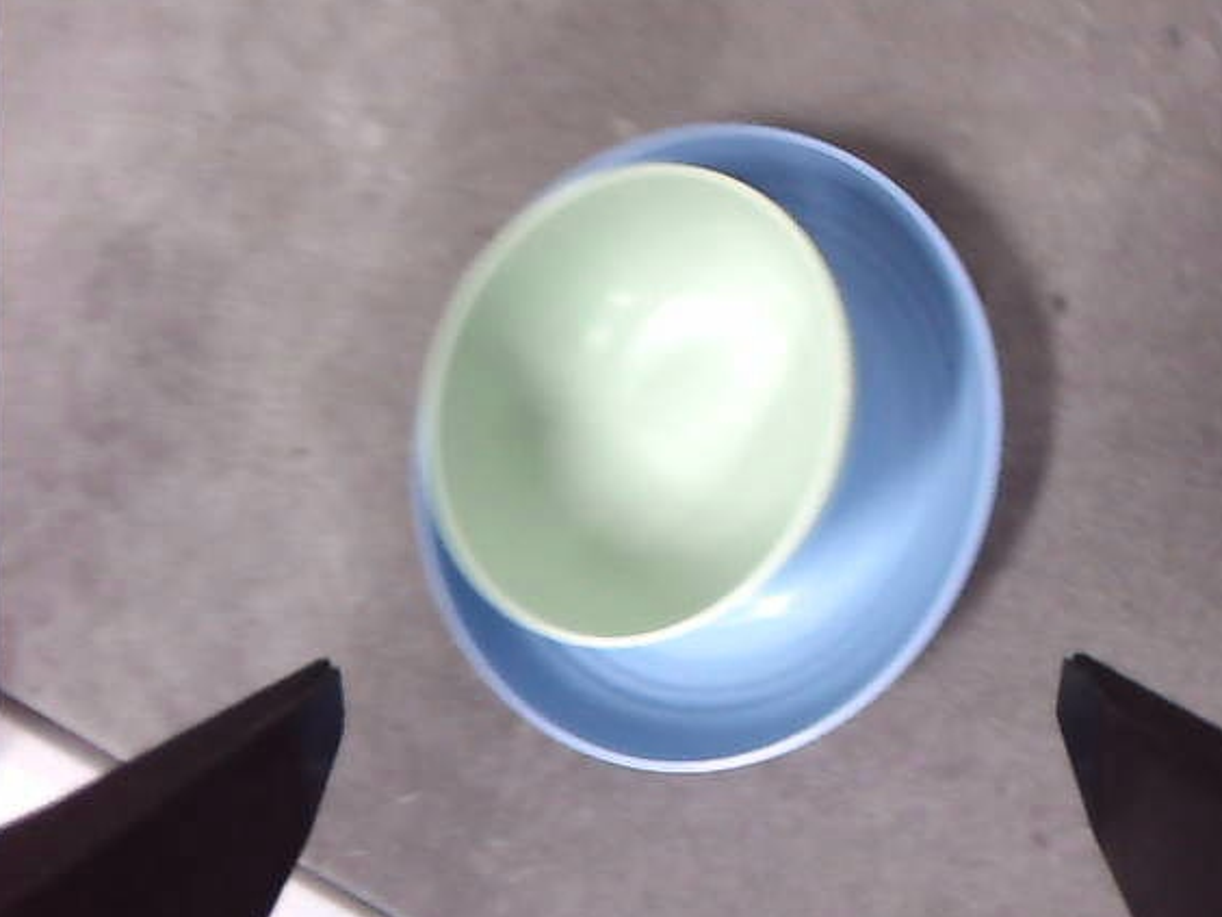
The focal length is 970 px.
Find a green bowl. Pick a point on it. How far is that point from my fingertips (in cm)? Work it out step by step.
Where the fingertips would meet: at (707, 689), depth ≈ 12.3 cm
Green bowl: at (635, 402), depth ≈ 33.2 cm
Forward = object depth − fingertip depth = 33.2 − 12.3 = 20.9 cm
Right of the fingertips ≈ -2.3 cm
Down from the fingertips ≈ -4.8 cm
Total distance = √(forward² + right² + down²) = √(20.9² + (-2.3)² + (-4.8)²) = 21.6 cm
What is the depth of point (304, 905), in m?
0.374
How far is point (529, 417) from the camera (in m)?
0.323
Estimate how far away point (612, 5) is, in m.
0.363
